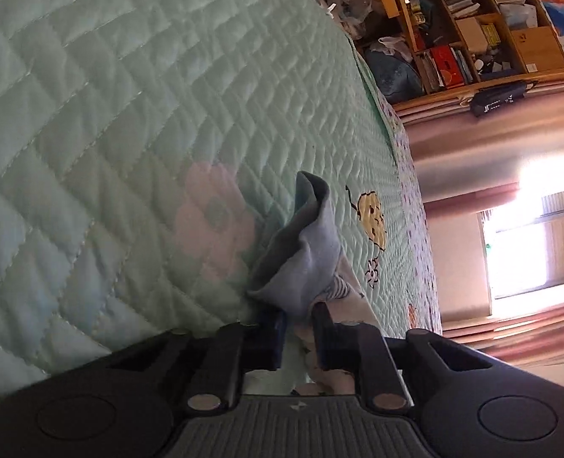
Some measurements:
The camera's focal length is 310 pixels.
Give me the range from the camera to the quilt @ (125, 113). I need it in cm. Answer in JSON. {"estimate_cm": 8.5}
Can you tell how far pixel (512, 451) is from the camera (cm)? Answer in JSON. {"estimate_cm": 4.0}
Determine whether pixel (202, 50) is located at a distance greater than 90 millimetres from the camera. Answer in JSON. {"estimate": true}
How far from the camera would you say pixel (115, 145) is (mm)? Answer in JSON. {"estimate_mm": 80}
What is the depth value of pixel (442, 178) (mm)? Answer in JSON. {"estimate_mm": 1916}
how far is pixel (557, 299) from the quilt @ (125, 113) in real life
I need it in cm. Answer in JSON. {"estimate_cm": 289.7}
